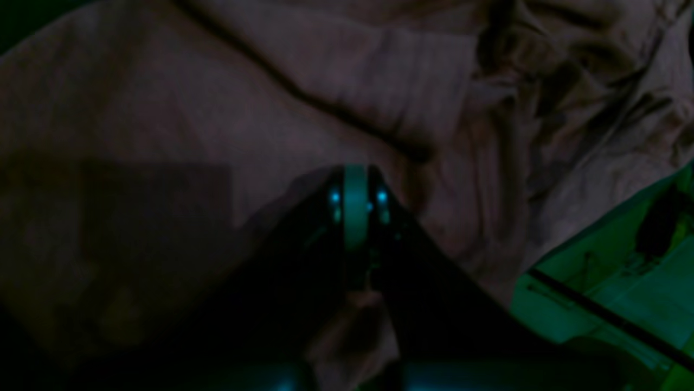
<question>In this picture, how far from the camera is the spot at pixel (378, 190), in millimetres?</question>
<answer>Approx. 92 millimetres</answer>
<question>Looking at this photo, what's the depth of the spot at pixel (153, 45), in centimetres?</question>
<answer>Approx. 9.2 centimetres</answer>
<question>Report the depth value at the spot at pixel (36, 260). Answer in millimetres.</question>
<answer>Approx. 96 millimetres</answer>
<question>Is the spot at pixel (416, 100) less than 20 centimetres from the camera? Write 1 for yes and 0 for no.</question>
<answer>1</answer>
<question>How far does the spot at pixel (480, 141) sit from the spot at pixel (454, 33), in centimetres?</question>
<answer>Approx. 5.3 centimetres</answer>
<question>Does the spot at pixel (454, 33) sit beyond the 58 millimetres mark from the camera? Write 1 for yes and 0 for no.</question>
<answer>1</answer>
